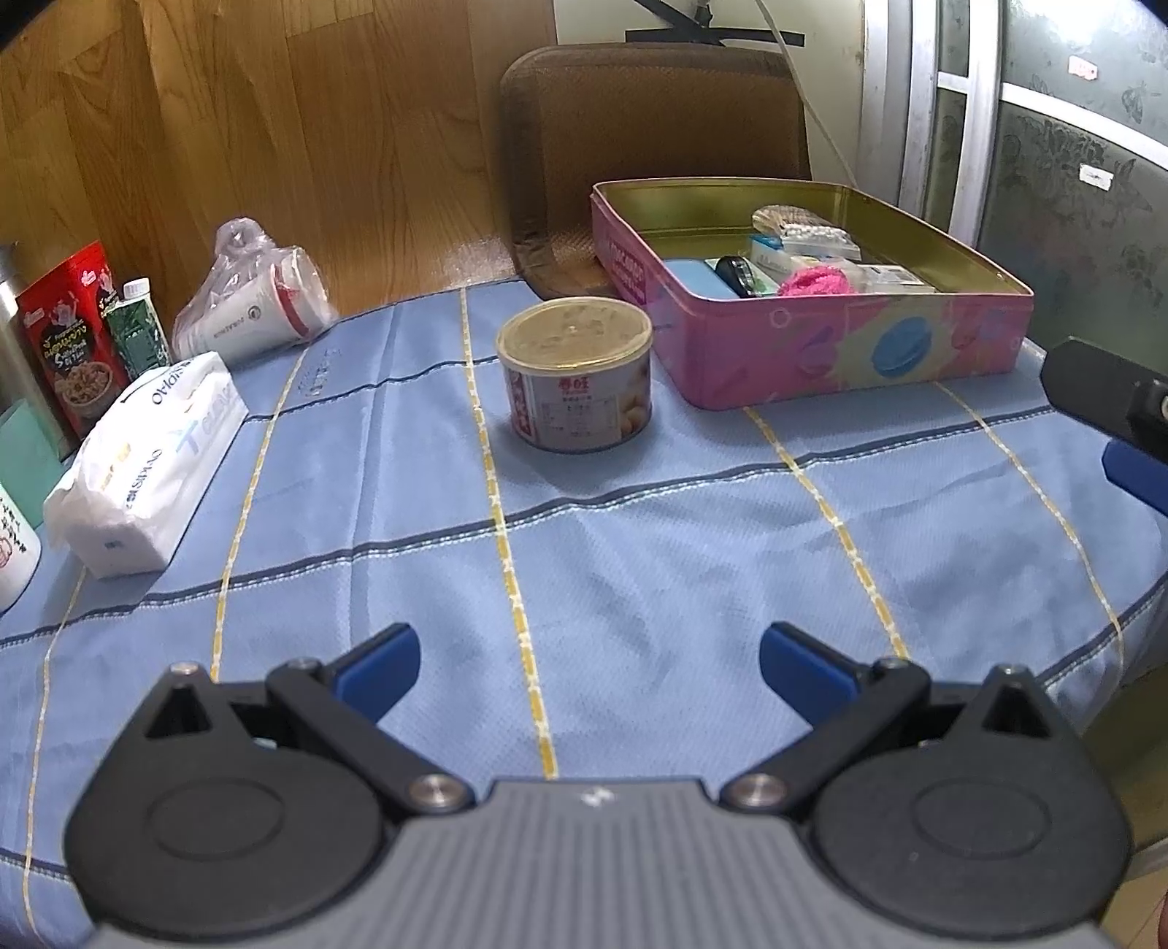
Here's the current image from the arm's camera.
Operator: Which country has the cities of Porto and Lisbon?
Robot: Portugal
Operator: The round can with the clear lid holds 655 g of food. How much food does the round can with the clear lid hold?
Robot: 655 g
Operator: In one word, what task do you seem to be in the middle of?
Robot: Grasping
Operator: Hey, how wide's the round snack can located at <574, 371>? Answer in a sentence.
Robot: From the image, the width of the round snack can located at <574, 371> is estimated at 0.074 metres.
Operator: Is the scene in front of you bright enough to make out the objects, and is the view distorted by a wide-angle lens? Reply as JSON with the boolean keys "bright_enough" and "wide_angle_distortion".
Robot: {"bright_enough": true, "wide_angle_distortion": true}
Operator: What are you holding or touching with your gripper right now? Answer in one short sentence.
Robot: My gripper is open and isn't holding anything.
